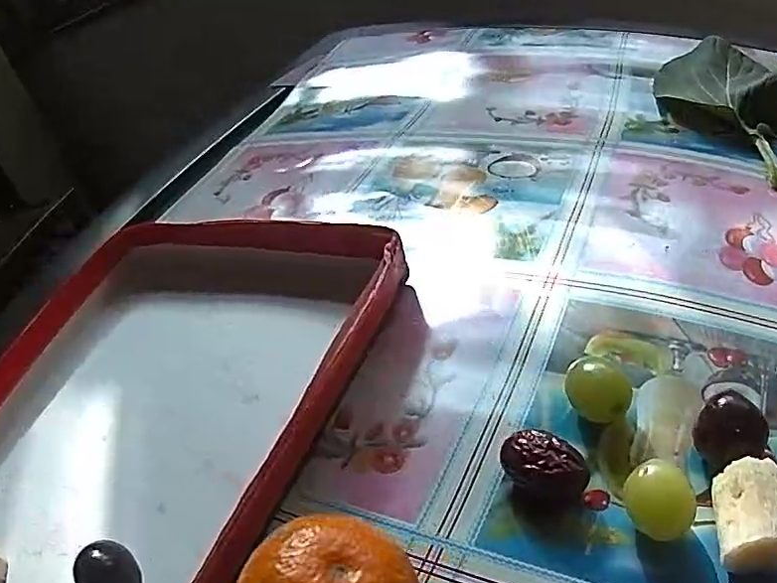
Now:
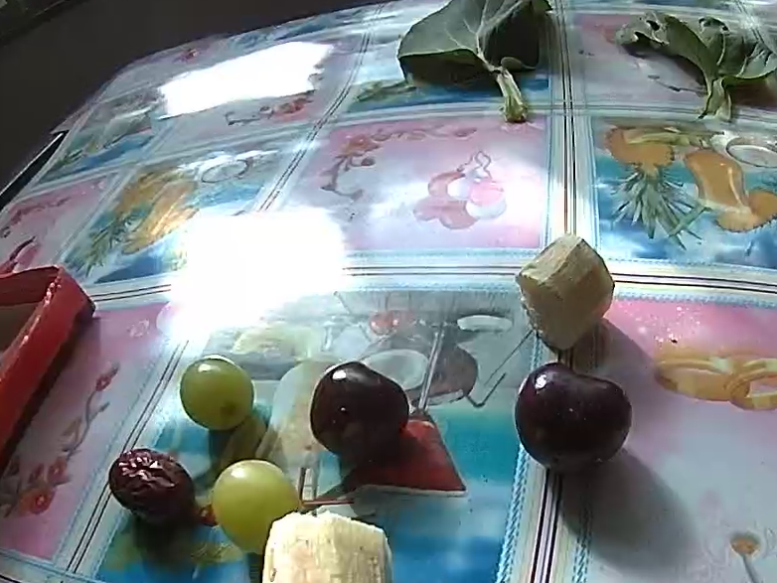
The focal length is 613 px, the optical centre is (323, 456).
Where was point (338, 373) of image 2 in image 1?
[722, 398]
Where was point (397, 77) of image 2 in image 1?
[656, 115]
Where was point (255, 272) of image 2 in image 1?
[586, 280]
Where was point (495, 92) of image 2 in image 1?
[753, 155]
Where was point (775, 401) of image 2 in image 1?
out of view
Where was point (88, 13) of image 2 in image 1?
out of view
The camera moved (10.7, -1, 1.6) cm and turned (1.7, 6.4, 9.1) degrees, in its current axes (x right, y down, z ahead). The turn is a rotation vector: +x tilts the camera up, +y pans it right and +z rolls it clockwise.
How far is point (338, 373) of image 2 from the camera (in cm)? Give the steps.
In image 1: (722, 398)
Lens distortion: too large to triangulate
Estimated depth ~ 17.1 cm
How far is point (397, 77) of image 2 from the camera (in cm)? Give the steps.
In image 1: (656, 115)
Lens distortion: too large to triangulate
Estimated depth ~ 34.7 cm
